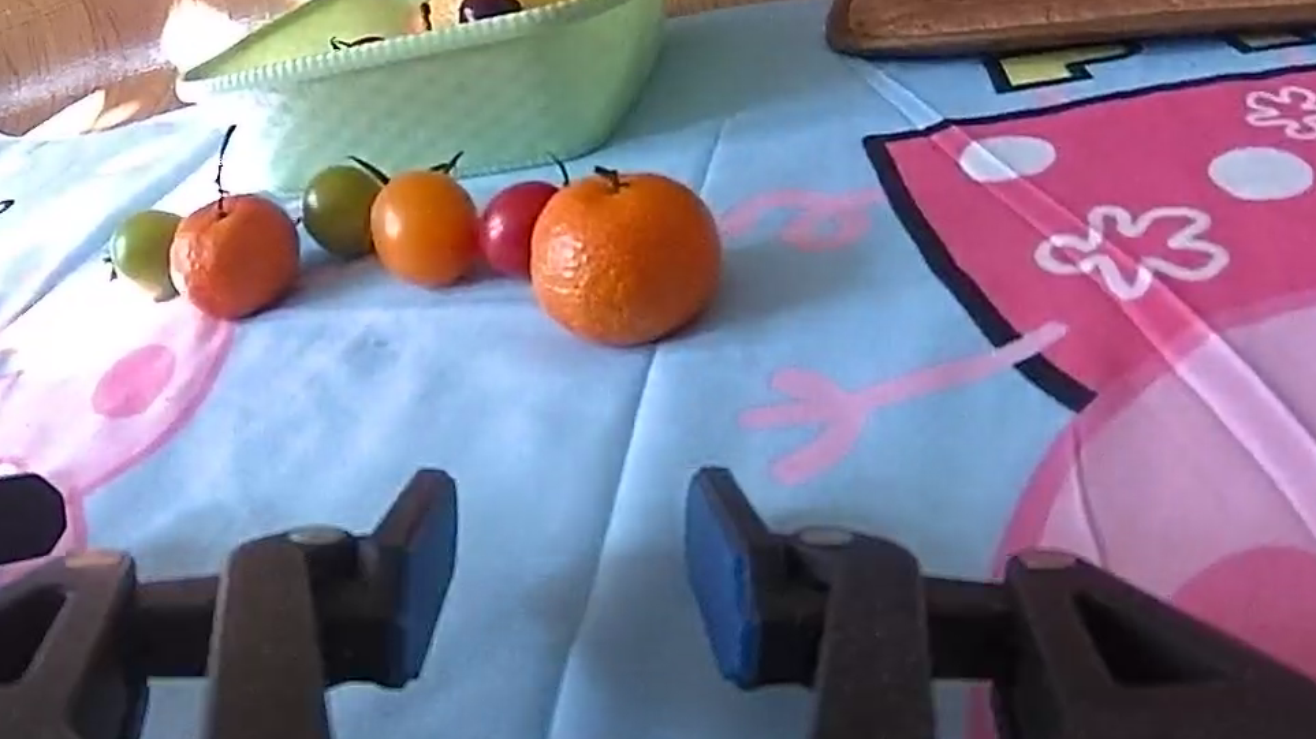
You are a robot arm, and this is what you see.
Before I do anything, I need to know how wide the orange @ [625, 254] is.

approximately 1.6 inches

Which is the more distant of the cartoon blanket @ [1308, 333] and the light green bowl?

the light green bowl

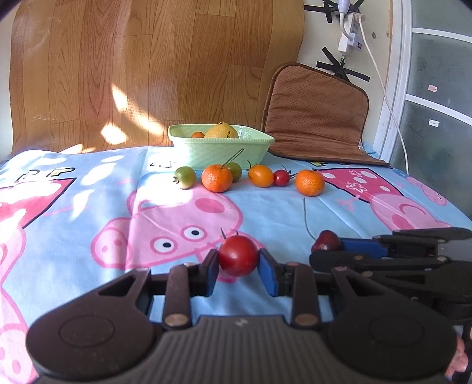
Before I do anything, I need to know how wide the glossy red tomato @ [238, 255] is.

approximately 1.1 inches

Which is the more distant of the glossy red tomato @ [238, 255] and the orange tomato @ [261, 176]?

the orange tomato

